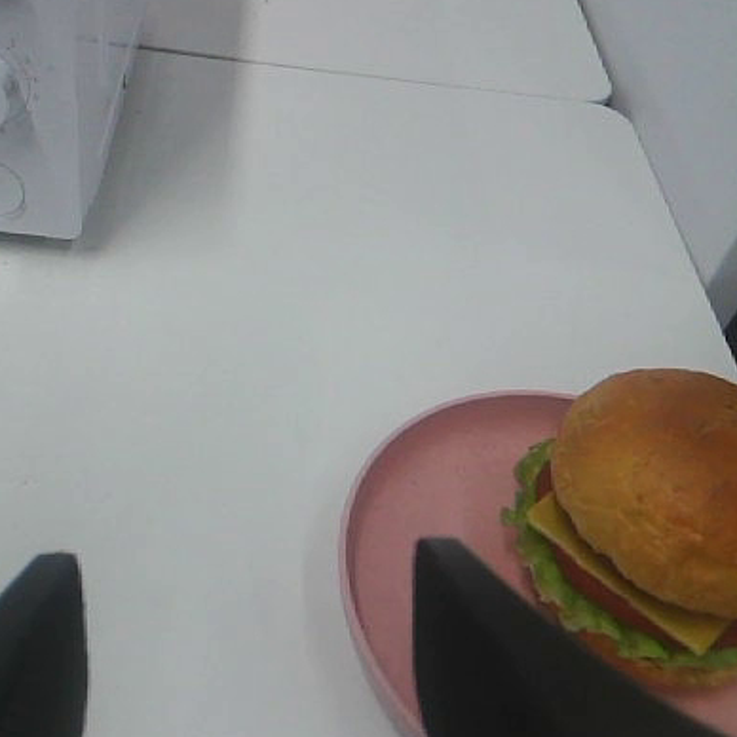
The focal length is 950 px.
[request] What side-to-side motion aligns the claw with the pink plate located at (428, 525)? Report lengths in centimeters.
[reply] 8.9 centimeters to the right.
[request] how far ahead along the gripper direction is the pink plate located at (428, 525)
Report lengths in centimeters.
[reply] 26.3 centimeters.
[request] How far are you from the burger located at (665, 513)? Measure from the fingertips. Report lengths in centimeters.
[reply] 27.2 centimeters.
